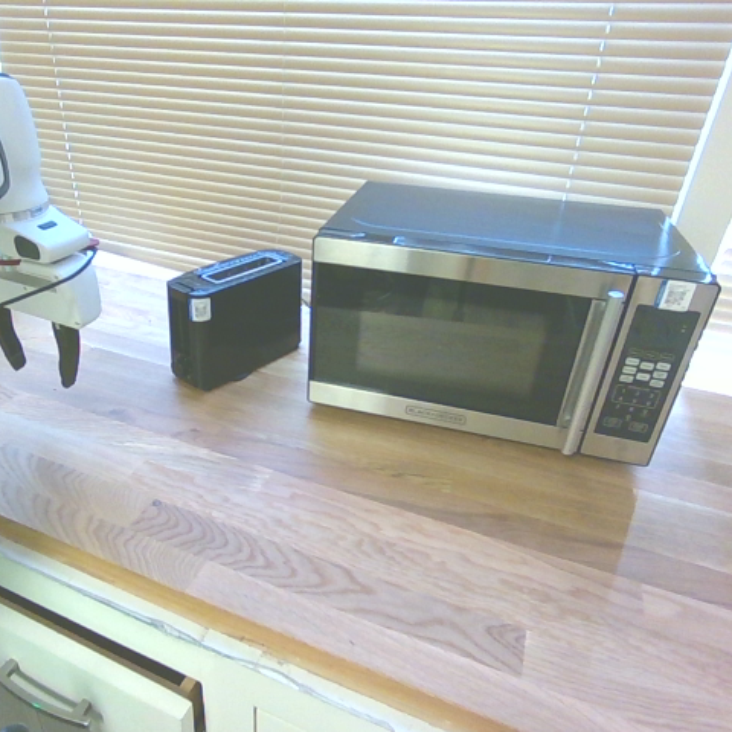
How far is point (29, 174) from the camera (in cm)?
61.1
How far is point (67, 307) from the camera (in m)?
0.65
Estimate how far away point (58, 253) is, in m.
0.61
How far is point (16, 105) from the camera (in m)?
0.58
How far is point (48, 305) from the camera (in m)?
0.66
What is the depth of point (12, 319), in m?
0.74
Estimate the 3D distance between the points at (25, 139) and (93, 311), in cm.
18.3
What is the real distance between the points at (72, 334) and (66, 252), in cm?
11.4
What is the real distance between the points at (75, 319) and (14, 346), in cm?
15.4
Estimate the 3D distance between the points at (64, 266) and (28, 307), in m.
0.09
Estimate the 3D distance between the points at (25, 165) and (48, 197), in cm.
4.8
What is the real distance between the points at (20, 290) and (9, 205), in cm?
10.4
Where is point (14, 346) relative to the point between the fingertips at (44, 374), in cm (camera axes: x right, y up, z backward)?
-3.7, 3.4, 0.3
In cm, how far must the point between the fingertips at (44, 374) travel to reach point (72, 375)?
5.1
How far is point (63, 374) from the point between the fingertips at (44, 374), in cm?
5.2
